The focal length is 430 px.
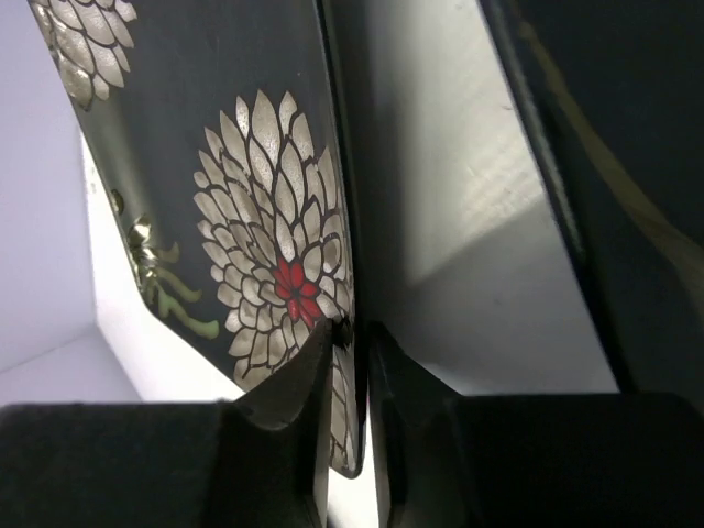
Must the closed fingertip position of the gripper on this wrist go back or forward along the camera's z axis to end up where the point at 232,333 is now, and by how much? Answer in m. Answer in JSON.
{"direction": "forward", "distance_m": 0.066}

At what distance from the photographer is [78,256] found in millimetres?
473

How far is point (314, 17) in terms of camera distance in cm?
10.7

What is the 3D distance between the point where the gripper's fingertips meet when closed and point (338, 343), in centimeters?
0.6

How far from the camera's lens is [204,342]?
234mm

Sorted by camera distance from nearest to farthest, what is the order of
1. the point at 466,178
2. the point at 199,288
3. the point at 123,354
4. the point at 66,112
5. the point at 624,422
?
the point at 624,422 → the point at 466,178 → the point at 199,288 → the point at 66,112 → the point at 123,354

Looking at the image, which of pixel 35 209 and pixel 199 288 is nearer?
pixel 199 288

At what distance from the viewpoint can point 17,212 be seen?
0.356m

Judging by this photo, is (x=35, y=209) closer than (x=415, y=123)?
No

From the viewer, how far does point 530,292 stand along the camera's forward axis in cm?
10.7

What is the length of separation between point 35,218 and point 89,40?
10.30 inches

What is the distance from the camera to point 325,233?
14.0cm

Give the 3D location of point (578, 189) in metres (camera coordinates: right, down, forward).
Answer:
(0.044, -0.015, 0.086)

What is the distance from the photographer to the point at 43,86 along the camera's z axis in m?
0.268

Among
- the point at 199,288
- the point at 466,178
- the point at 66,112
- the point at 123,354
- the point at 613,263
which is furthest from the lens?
the point at 123,354

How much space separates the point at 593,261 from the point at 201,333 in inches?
7.85

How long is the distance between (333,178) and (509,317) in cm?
6.3

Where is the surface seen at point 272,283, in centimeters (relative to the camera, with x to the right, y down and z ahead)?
(-3.5, 0.7, 17.7)

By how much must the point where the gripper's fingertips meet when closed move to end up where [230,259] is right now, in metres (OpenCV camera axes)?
(-0.055, -0.027, 0.046)

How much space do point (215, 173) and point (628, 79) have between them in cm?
14.5

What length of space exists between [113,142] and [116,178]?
2.2 cm

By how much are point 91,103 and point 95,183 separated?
0.167 m

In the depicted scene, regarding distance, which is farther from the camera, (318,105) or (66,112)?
(66,112)

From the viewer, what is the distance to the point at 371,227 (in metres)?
0.133

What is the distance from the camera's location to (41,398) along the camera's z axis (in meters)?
0.649

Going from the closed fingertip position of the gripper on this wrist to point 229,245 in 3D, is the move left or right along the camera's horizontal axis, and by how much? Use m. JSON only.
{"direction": "left", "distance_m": 0.054}

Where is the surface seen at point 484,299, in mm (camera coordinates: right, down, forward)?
(35, 9, 118)
